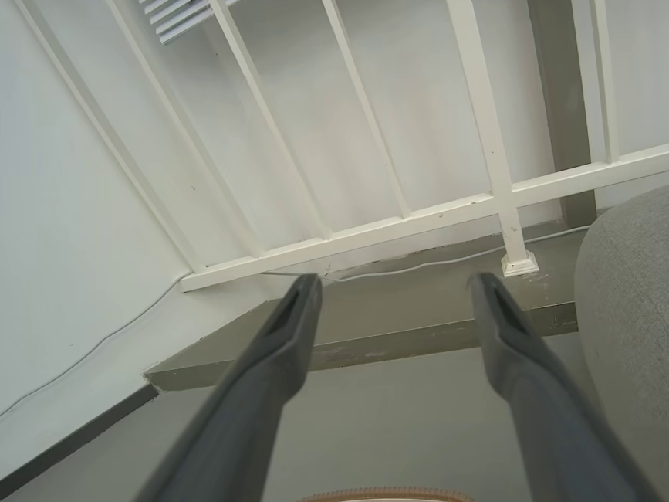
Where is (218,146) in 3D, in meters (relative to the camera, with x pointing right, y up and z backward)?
(-0.318, 0.291, -1.101)

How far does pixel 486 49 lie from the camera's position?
2.644 ft

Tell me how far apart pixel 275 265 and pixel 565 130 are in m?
0.737

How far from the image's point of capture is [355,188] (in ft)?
3.449

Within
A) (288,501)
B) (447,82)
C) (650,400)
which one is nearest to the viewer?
(650,400)

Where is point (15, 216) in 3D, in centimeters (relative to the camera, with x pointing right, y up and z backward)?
(-67.5, 7.3, -86.8)

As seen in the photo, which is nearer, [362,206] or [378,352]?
[378,352]

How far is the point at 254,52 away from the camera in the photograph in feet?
3.125

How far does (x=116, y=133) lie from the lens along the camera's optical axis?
90.9 cm

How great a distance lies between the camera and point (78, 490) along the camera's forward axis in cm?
87.9

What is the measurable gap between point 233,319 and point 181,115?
574mm

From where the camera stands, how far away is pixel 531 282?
2.348 ft

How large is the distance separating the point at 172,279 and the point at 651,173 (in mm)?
1100

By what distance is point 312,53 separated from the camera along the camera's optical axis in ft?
3.008

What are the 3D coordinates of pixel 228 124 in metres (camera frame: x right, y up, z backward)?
(-0.282, 0.341, -1.063)

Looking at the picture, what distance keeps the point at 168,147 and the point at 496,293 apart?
1.014 m

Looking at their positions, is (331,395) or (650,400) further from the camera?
(331,395)

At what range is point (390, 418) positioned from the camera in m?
0.681

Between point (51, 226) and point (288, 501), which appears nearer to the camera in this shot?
point (288, 501)

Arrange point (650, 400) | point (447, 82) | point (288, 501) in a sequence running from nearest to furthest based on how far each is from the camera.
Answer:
1. point (650, 400)
2. point (288, 501)
3. point (447, 82)

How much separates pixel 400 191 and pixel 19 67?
0.824 metres

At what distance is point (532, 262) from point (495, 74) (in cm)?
43.9

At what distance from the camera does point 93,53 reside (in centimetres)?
86.9
